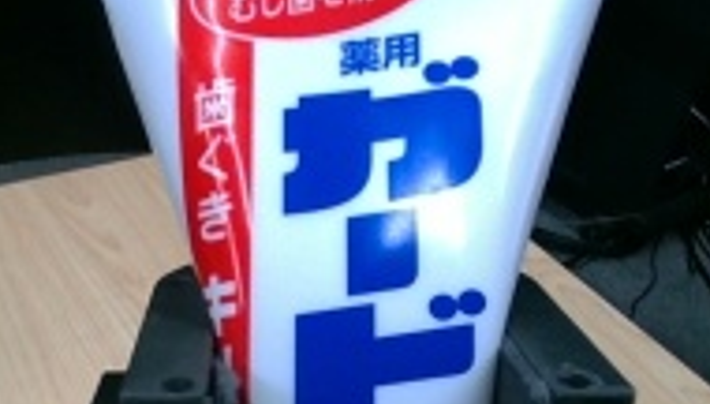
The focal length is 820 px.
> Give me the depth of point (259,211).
In camera coordinates, point (259,211) has a depth of 7.6 centimeters.
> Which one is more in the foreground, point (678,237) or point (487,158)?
Of point (678,237) and point (487,158), nearest the camera position is point (487,158).
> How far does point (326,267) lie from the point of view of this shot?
The camera is separated from point (326,267) by 7.8 centimeters.
